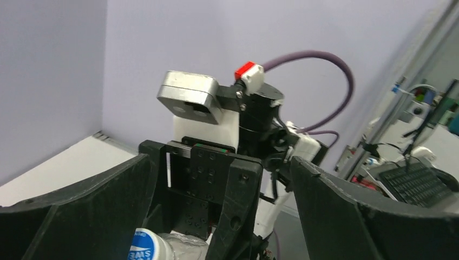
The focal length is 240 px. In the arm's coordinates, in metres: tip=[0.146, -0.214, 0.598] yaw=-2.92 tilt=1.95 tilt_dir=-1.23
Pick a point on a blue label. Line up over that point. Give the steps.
Blue label: at (142, 247)
Spot straight below the gripper: (190, 242)
Offset right in the picture ≈ -0.030 m
Offset up in the picture ≈ -0.038 m
Picture right, in the arm's axes = (cos(yaw), sin(yaw)) = (cos(-2.92), sin(-2.92)) = (-0.976, -0.220)
Picture up, in the arm's axes = (-sin(yaw), cos(yaw)) = (0.220, -0.976)
Move = offset right × picture right + offset up × picture up = -0.030 × (-0.976, -0.220) + (-0.038) × (0.220, -0.976) = (0.021, 0.044) m
Goal = tip + move = (0.146, -0.214) + (0.021, 0.044) = (0.167, -0.170) m
Length of the move = √(0.021² + 0.044²) = 0.049 m
Lined up already (within 0.02 m)? 0.049 ≥ 0.02, so no
